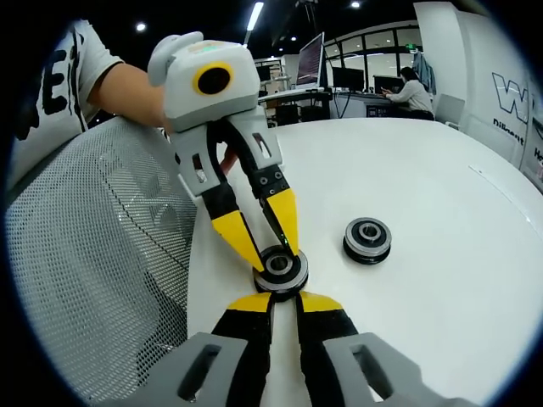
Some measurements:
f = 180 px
Depth reading at pixel (232, 108)? [mm] Tell me briefly.
Measured from the camera, pixel (232, 108) is 108 mm away.
Depth reading at pixel (187, 113)? [mm] Tell me briefly.
Measured from the camera, pixel (187, 113) is 88 mm away.
Depth reading at pixel (230, 269)? [mm] Tell me briefly.
Measured from the camera, pixel (230, 269) is 151 mm away.
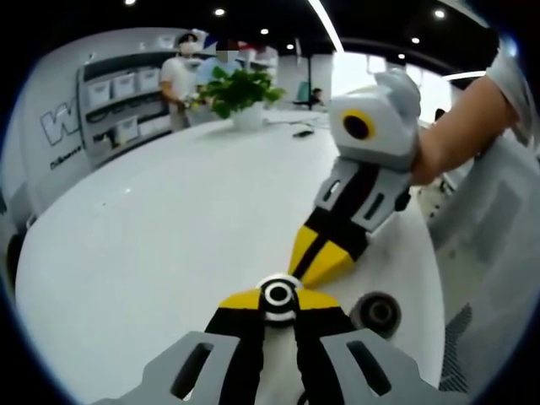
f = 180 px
Depth reading at pixel (251, 118)? [mm] Tell me briefly.
Measured from the camera, pixel (251, 118) is 699 mm away.
Depth reading at pixel (292, 161)? [mm] Tell me briefly.
Measured from the camera, pixel (292, 161) is 387 mm away.
Depth reading at pixel (139, 112)? [mm] Tell me briefly.
Measured from the camera, pixel (139, 112) is 1692 mm away.
